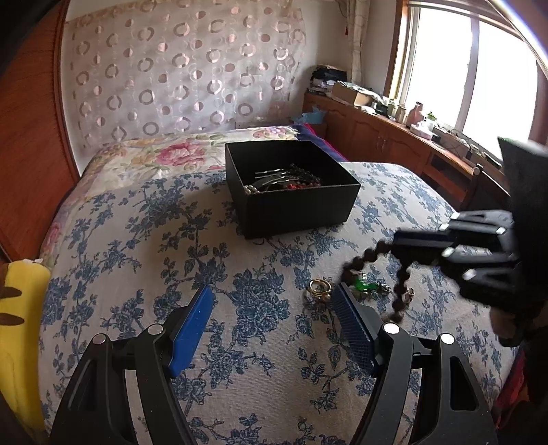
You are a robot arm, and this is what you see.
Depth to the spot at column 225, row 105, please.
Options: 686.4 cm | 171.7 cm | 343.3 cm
171.7 cm
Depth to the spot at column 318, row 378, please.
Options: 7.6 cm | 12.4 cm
12.4 cm
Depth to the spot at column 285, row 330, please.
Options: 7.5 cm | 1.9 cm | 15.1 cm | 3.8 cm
15.1 cm
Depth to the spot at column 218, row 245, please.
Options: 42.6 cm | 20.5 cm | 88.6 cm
20.5 cm
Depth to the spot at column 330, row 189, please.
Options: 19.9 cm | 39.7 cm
19.9 cm
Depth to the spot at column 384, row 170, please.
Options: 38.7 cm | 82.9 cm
38.7 cm
